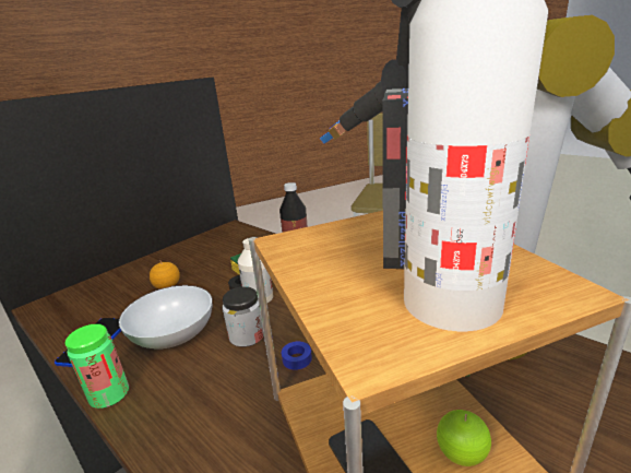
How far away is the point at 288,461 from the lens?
554 millimetres

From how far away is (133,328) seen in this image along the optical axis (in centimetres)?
82.3

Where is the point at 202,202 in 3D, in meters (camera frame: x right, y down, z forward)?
(-0.364, -0.108, 1.301)

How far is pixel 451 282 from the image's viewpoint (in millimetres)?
319

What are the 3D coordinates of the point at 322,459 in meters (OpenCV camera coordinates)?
(0.010, 0.300, 0.536)

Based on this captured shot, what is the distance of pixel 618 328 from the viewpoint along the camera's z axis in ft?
1.199

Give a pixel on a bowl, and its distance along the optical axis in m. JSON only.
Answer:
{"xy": [166, 317], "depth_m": 0.881}

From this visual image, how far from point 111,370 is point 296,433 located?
0.320m

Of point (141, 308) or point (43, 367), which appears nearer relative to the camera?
point (141, 308)

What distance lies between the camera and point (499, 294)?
330mm

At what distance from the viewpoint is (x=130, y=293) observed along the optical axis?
1.007 meters

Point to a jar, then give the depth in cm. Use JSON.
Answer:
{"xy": [242, 316], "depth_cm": 74.9}

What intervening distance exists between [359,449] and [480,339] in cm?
13.0

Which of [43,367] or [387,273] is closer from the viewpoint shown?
[387,273]

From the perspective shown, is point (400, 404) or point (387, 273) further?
point (400, 404)

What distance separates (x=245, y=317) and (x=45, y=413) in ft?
4.313

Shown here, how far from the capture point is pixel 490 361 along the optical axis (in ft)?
1.036

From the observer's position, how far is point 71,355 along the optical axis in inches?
24.55

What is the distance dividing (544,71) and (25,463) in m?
1.800
